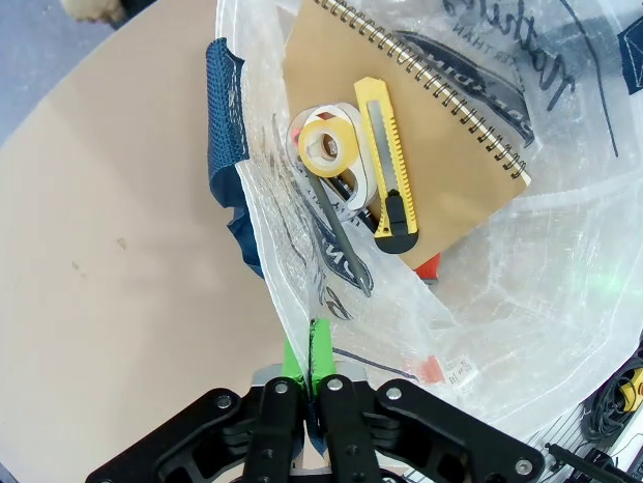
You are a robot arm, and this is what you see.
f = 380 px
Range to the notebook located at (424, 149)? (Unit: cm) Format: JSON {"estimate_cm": 25.8}
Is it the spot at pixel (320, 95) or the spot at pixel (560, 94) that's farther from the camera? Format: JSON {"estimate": "spot at pixel (320, 95)"}
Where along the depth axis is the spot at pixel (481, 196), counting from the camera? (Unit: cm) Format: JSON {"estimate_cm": 25.0}
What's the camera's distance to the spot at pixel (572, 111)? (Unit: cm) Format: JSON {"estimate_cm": 19.2}
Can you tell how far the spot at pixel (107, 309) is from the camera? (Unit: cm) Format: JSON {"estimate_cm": 32.8}
